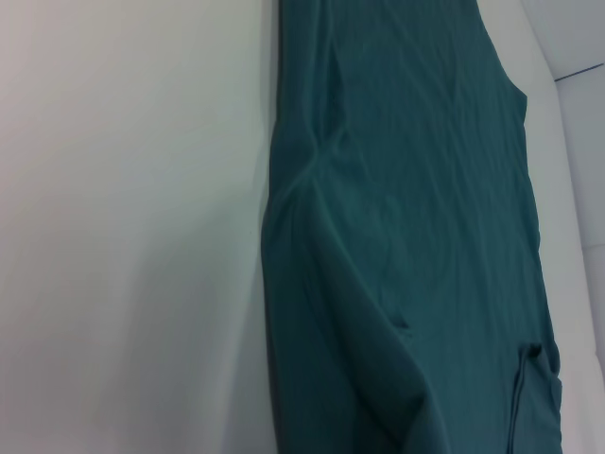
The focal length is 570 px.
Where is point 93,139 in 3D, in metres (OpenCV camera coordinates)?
(-0.065, -0.029, 0.185)

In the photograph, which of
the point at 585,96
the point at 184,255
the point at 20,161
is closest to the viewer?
the point at 20,161

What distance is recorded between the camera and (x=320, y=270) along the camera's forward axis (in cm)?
25.1

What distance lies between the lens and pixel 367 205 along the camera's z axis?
33.0 centimetres

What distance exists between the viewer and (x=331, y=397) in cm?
24.6

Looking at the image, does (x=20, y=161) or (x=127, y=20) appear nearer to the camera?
(x=20, y=161)

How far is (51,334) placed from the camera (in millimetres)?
158

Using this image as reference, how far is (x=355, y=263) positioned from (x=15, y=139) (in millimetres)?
183

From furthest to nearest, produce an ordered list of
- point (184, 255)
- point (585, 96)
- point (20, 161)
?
point (585, 96), point (184, 255), point (20, 161)

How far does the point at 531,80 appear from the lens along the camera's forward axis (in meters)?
0.937

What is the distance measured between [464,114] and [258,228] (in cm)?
37.1

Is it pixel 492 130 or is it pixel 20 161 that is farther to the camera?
pixel 492 130

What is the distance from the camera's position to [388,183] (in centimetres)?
36.5

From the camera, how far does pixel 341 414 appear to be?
247 mm

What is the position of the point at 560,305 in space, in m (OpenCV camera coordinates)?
(0.331, 0.093, 0.729)

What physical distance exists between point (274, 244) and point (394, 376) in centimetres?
7.7

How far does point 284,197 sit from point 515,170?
0.496m

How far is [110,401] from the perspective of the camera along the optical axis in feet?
0.552

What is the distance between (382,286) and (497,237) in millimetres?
268

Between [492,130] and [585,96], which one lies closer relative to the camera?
[492,130]

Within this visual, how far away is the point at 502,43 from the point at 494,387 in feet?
1.737

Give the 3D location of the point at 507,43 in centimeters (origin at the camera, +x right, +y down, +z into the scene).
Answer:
(29.9, -26.6, 82.3)

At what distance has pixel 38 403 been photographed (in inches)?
5.93
